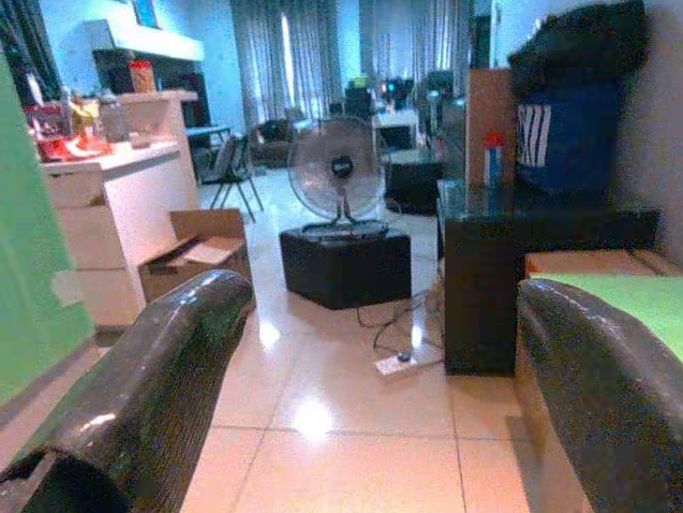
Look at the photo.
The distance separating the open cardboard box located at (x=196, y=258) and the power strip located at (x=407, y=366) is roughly 80.2 centimeters.
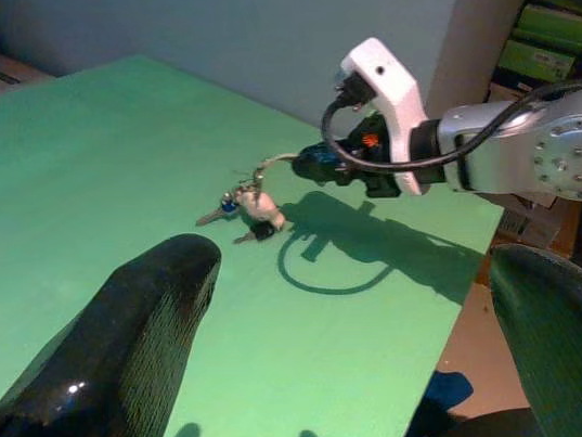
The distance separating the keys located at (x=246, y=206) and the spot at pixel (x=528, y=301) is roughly 34.3 centimeters.
